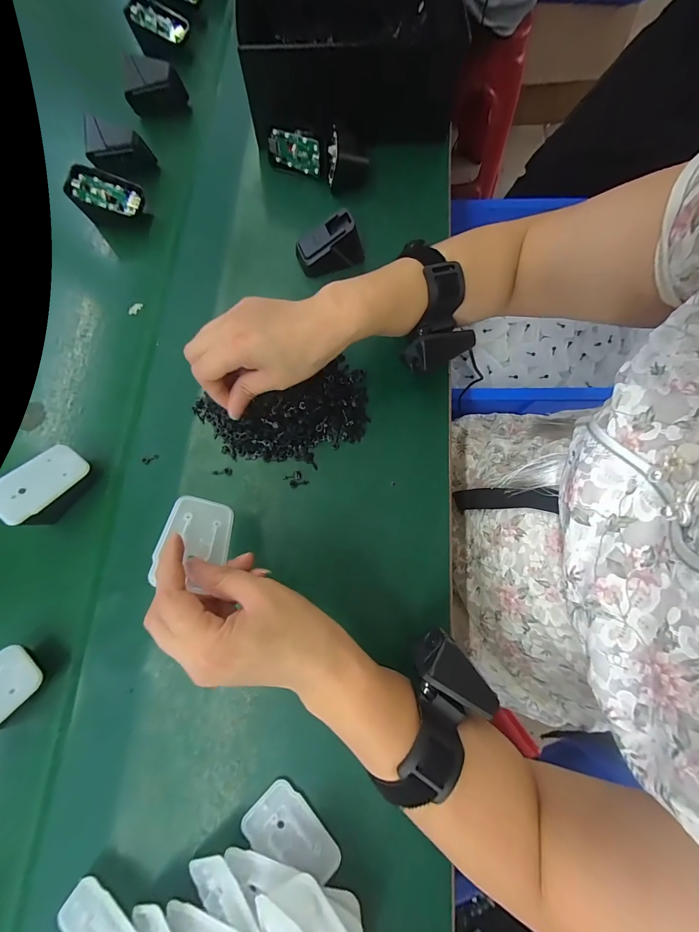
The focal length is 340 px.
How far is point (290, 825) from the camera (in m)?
0.238
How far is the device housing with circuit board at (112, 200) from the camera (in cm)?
37.4
